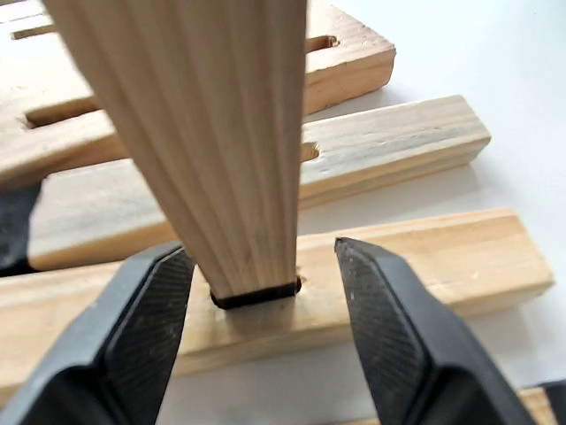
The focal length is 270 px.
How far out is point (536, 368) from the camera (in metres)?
0.10

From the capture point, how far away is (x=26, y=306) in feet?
0.30

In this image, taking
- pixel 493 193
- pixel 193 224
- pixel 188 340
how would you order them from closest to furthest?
pixel 193 224 → pixel 188 340 → pixel 493 193

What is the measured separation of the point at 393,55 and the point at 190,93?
179 millimetres

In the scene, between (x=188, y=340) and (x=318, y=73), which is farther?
(x=318, y=73)

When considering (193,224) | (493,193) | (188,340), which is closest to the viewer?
(193,224)

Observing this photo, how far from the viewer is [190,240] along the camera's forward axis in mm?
63

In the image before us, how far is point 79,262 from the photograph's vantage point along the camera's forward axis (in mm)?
105

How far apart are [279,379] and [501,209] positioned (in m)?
0.12

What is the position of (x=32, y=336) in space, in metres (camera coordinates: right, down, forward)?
(-0.081, 0.036, 0.088)

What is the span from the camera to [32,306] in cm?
9.3

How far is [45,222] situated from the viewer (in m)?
0.10

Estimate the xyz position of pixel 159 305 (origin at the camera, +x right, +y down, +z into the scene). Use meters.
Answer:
(-0.029, 0.020, 0.068)

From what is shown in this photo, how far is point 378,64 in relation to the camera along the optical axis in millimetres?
168

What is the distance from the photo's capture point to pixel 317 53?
0.16 m

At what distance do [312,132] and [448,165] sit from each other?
8.1 centimetres

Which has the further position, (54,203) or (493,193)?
(493,193)

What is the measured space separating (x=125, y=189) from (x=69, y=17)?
0.298 feet

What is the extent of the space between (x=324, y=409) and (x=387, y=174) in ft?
0.36

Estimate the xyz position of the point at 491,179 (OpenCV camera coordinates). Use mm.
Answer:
(122, -27, 152)

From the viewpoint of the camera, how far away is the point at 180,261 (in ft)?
0.27

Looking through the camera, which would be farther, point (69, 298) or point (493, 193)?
point (493, 193)

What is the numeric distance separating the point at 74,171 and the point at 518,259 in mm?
187
